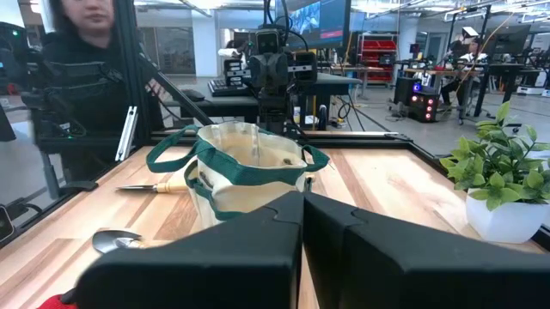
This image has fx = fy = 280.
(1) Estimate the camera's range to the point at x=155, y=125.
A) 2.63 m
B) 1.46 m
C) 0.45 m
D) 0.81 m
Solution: D)
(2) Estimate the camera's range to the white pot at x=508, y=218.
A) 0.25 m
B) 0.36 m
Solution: B)
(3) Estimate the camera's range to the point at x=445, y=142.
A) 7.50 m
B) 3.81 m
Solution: B)
